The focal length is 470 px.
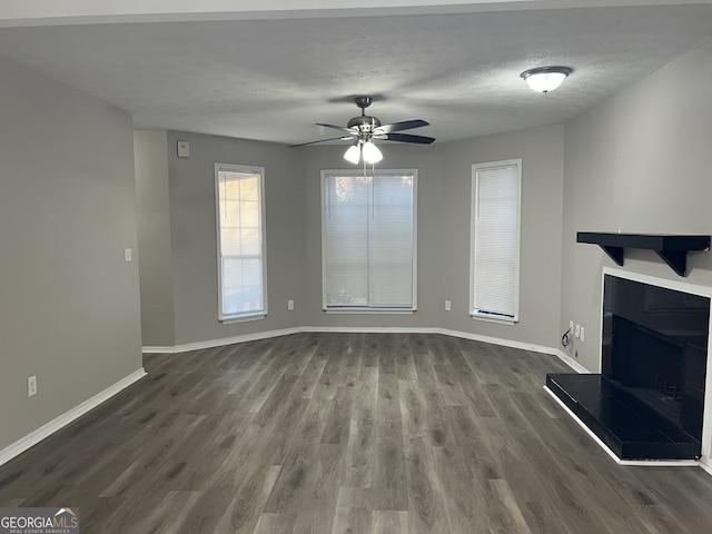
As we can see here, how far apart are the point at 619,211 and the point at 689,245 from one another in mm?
1149

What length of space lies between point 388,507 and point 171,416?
1.95 m

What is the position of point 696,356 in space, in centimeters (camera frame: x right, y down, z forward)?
(203, 53, 279)

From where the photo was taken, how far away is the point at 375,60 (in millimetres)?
2916

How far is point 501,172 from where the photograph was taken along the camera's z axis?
543 cm

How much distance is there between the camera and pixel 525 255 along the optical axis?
5250 mm

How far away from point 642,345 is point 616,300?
0.39 m

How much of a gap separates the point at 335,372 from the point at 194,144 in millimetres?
2979

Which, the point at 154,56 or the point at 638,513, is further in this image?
the point at 154,56

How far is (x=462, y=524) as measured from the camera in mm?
2244

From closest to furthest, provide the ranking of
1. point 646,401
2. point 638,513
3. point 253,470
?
point 638,513 < point 253,470 < point 646,401

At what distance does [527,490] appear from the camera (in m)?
2.54

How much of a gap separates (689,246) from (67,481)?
3739 millimetres

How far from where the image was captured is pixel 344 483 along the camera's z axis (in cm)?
261

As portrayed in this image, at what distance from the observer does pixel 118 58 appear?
2863 millimetres

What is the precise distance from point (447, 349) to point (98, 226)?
374 centimetres

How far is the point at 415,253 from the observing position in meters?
6.11

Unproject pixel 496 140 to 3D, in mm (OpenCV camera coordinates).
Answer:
(1620, -1454, 5406)

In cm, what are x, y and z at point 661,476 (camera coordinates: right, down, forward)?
(173, 119, 266)

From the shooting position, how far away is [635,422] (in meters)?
3.10

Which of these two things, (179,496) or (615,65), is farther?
(615,65)

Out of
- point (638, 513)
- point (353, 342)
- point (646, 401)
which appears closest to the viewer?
point (638, 513)

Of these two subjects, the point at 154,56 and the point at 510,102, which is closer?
the point at 154,56
